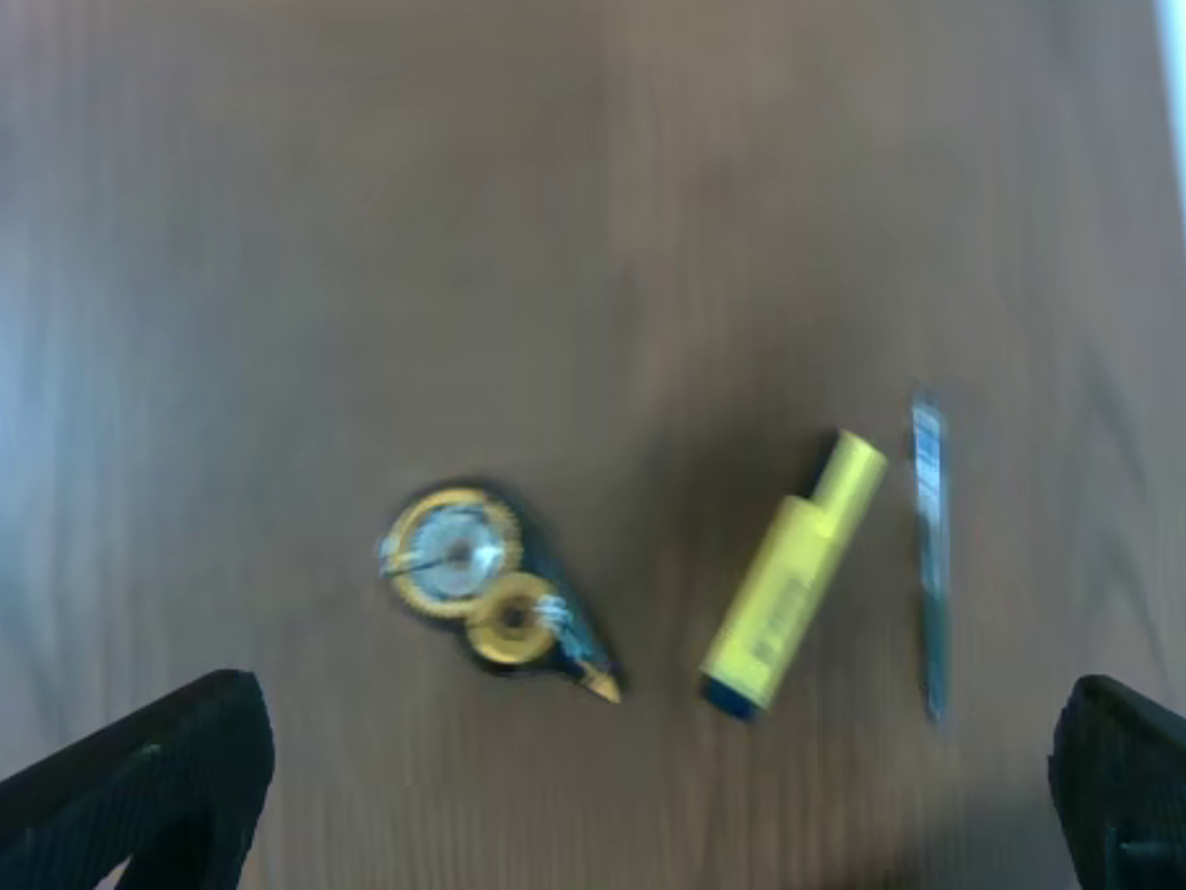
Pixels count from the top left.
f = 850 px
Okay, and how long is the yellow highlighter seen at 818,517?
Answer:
It's 0.117 metres long.
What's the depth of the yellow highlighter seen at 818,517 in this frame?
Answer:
It's about 0.323 metres away.
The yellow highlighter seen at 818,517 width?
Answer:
About 0.029 metres, judging by the image.
